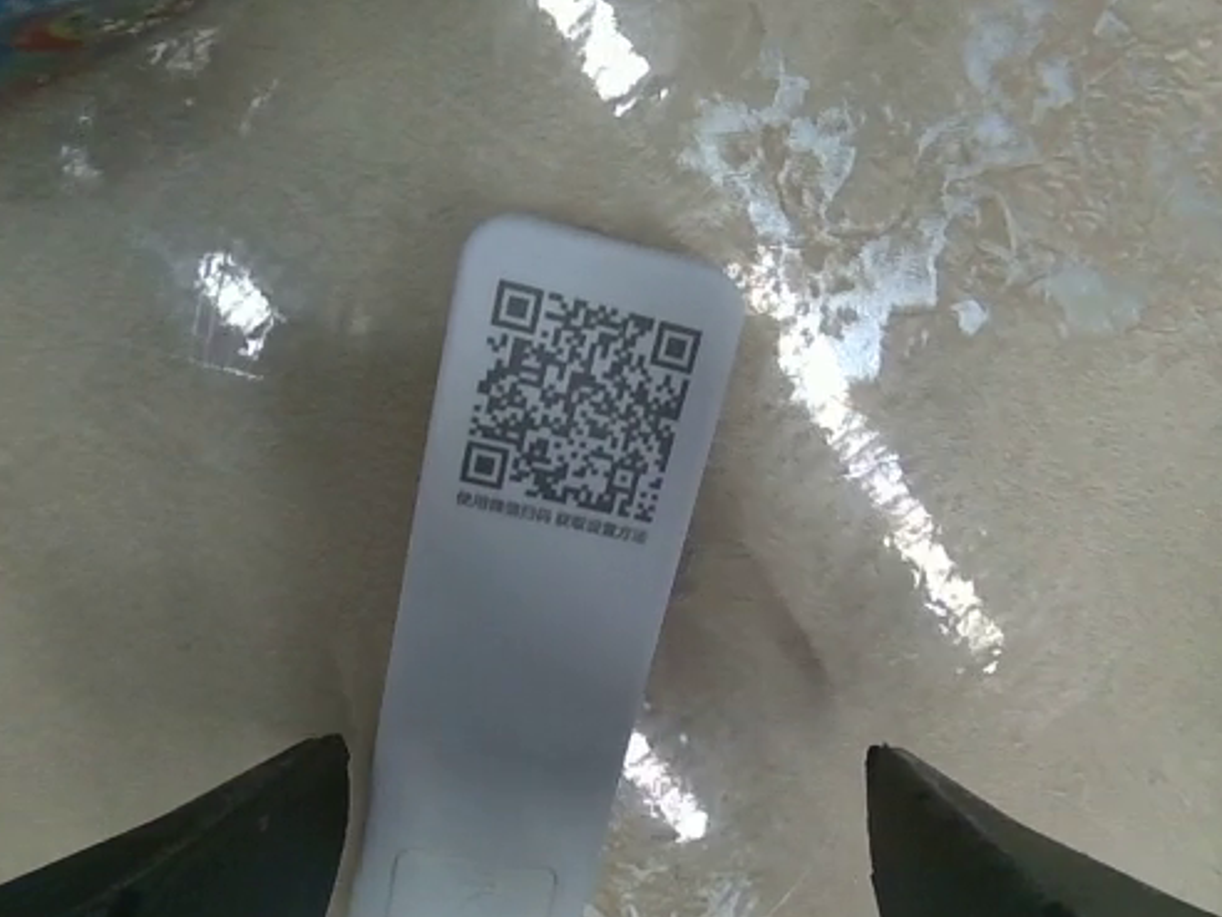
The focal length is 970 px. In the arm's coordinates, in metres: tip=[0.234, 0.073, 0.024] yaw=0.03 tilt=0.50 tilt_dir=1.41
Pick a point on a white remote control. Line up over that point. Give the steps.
White remote control: pixel (587, 356)
Where the gripper would land: (603, 761)
Error right in the picture ≈ -0.002 m
Error up in the picture ≈ 0.062 m
Picture right, in the arm's axes = (cos(yaw), sin(yaw)) = (cos(0.03), sin(0.03)) = (1.000, 0.030)
Picture up, in the arm's axes = (-sin(yaw), cos(yaw)) = (-0.030, 1.000)
Move = error right × picture right + error up × picture up = -0.002 × (1.000, 0.030) + 0.062 × (-0.030, 1.000) = (-0.004, 0.062) m
Goal = tip + move = (0.234, 0.073) + (-0.004, 0.062) = (0.230, 0.135) m
Distance to move = √((-0.004)² + 0.062²) = 0.062 m
Lined up before moving (within 0.02 m)? 0.062 ≥ 0.02, so no
